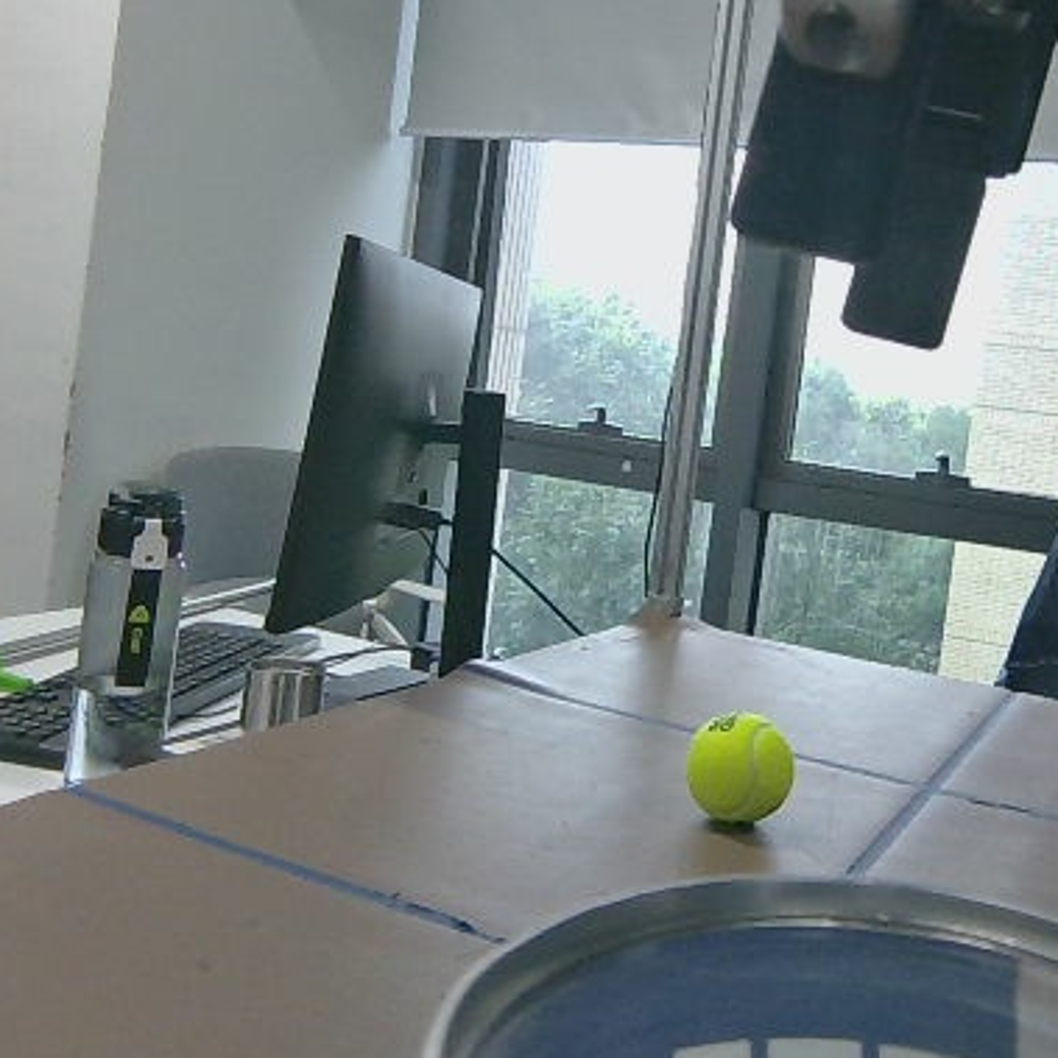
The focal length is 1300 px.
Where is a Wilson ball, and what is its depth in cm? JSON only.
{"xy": [738, 757], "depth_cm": 77.5}
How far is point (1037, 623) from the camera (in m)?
2.41
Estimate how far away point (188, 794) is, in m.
0.72
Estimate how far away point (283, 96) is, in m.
2.60
